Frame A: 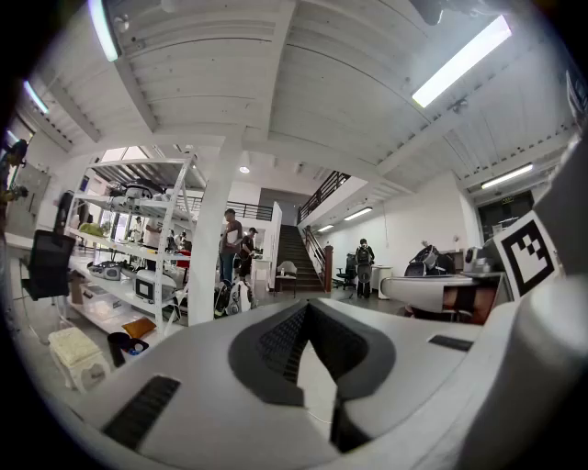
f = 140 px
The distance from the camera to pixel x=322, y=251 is 4.03 metres.
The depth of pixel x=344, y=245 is 4.72 metres.
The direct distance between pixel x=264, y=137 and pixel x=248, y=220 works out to 5.20 metres.
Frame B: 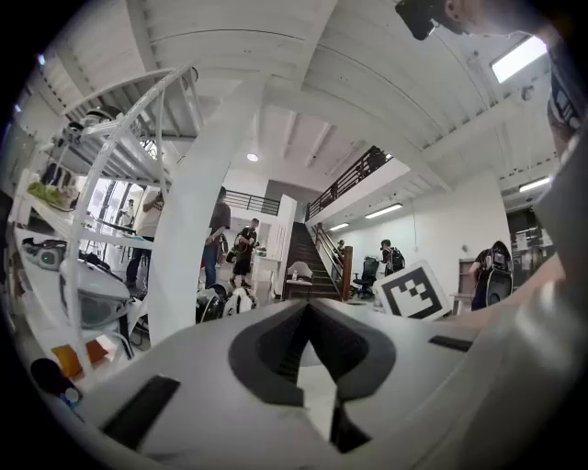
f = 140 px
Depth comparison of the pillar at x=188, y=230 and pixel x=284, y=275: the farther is pixel x=284, y=275.
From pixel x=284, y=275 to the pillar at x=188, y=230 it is 1.92 metres.
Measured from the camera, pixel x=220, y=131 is 0.70 metres away.
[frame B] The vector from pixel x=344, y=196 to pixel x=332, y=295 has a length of 2.44 metres.
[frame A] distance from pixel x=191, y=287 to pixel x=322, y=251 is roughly 3.40 metres
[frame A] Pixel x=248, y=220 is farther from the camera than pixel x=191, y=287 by 5.26 metres.
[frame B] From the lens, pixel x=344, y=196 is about 3.51 metres away.
